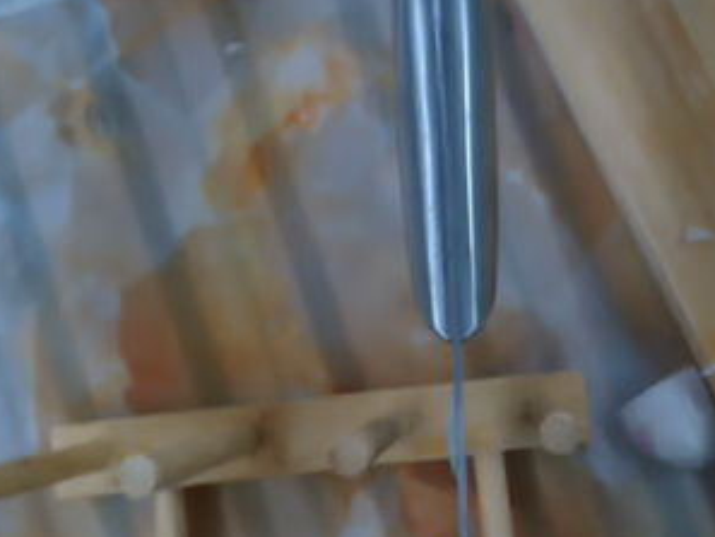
* **depth reading for the knife seen at [448, 124]:** 162 mm
* **depth of the rack seen at [299, 449]:** 323 mm
* **the spot at pixel [196, 174] depth from viewpoint:** 350 mm
* **range to the spot at pixel [318, 254]:** 342 mm
* **the spot at pixel [465, 309] or the spot at pixel [73, 425] farther away:** the spot at pixel [73, 425]
